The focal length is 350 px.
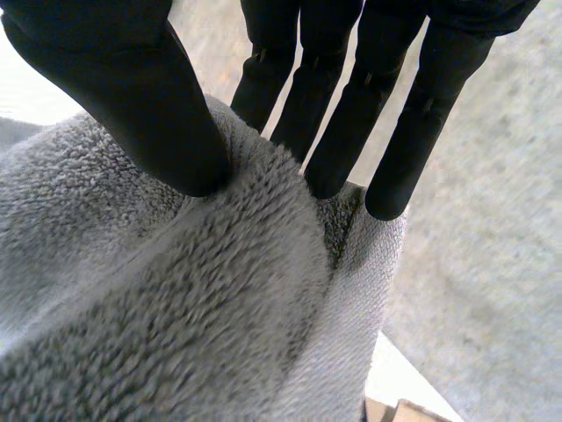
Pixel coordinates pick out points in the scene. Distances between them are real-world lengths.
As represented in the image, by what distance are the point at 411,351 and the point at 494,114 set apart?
428mm

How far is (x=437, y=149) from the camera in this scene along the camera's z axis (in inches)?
22.96

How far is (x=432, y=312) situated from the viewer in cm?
60.5

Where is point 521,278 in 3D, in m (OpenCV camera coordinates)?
(0.378, 0.109, 0.533)

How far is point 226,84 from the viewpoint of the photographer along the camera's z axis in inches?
31.56

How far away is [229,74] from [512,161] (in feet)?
1.945

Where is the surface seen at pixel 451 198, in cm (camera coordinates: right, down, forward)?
(29.1, -1.7, 57.7)

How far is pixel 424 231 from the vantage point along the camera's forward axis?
1.978 feet

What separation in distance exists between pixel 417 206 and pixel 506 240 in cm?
14.3

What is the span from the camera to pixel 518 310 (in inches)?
21.17

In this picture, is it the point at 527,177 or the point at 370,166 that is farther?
the point at 370,166

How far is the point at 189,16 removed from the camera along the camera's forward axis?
851 millimetres

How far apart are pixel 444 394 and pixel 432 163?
405 millimetres

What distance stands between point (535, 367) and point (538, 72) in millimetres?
449

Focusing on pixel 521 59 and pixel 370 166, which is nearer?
pixel 521 59

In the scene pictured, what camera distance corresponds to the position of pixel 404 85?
605 millimetres

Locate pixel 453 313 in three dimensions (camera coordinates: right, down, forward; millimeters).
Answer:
(300, 180, 587)

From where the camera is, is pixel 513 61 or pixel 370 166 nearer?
pixel 513 61

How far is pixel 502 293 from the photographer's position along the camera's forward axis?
547 mm

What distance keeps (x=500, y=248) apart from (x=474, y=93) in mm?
250

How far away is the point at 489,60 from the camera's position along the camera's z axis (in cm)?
53.7
